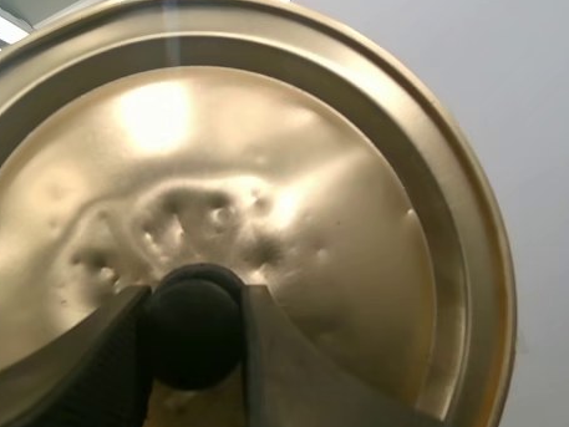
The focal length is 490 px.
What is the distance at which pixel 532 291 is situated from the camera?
446mm

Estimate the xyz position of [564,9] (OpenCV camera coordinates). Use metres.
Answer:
(0.266, -0.195, 0.466)

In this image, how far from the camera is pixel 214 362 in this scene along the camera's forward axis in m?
0.12

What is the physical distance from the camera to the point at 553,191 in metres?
0.46

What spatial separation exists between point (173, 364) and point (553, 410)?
1.477 feet

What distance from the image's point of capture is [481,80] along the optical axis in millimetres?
475

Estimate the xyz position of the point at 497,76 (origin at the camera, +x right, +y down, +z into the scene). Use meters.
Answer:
(0.204, -0.132, 0.473)

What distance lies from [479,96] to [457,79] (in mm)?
27

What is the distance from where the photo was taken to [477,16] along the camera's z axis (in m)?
0.48

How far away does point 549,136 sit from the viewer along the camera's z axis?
46.0 cm

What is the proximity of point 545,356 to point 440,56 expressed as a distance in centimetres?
29.4

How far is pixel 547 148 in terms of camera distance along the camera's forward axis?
46.0cm

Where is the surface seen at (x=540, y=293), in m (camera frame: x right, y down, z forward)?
(0.225, 0.070, 0.446)

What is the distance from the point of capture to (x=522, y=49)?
18.54 inches

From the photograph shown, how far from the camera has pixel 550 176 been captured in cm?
45.7
